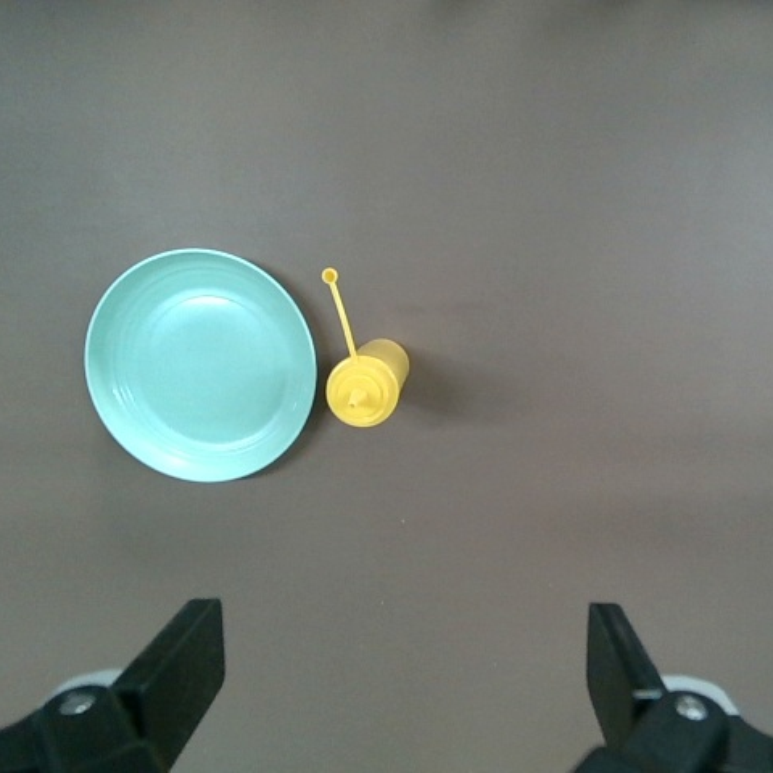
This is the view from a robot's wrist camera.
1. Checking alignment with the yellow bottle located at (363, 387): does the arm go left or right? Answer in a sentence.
To bring the tool in line with the yellow bottle located at (363, 387), nudge it left.
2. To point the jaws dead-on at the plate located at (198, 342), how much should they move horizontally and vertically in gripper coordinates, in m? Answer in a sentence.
In the end effector's frame, pointing the fingers straight at the plate located at (198, 342) calls for a shift of 0.206 m left and 0.056 m up.
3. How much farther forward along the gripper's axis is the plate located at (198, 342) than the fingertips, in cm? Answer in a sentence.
The plate located at (198, 342) lies ahead of the gripper tips, along the gripper axis, by 39.0 cm.
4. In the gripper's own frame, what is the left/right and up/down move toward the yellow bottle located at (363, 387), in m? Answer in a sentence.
Aligning the claw with the yellow bottle located at (363, 387) in the end effector's frame takes 0.043 m left and 0.033 m up.
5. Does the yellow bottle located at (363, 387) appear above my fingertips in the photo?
Yes.
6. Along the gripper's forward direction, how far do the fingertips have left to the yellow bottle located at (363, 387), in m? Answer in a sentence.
To be level with the yellow bottle located at (363, 387), the gripper must still advance 0.242 m.
